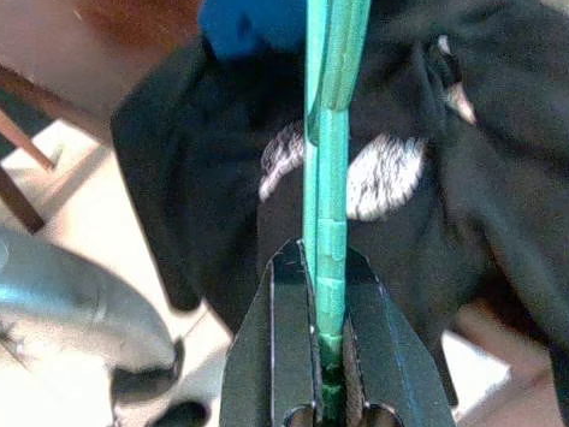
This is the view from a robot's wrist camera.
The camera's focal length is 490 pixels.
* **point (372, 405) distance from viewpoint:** 6.7 centimeters
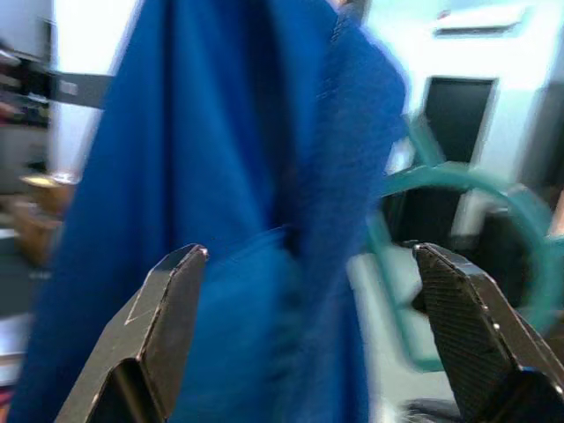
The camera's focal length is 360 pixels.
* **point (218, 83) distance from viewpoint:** 12.0 centimeters
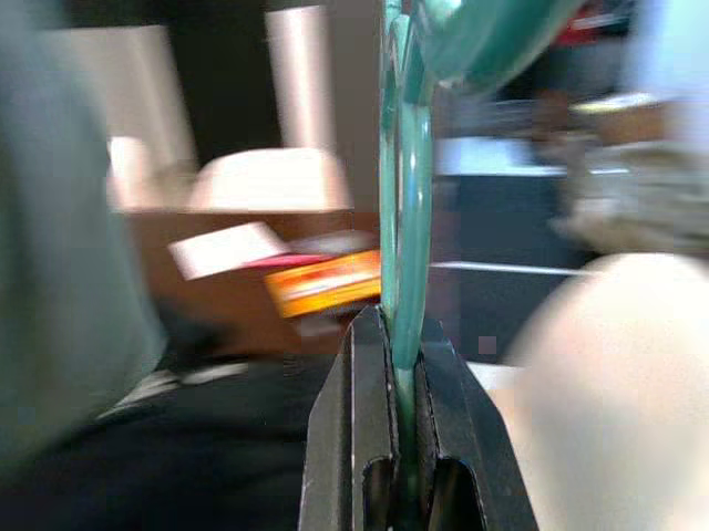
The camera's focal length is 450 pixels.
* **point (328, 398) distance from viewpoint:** 7.7 centimeters
